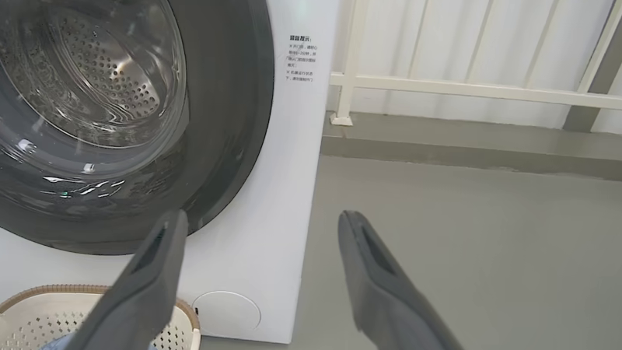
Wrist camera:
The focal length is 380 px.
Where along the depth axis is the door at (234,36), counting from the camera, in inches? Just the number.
13.0
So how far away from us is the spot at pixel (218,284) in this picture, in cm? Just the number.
53.5
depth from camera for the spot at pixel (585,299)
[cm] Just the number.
81.5
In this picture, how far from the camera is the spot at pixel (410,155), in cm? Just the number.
124.6
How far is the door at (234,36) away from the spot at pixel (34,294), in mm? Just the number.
450
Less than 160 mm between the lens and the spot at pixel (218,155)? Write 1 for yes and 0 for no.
0
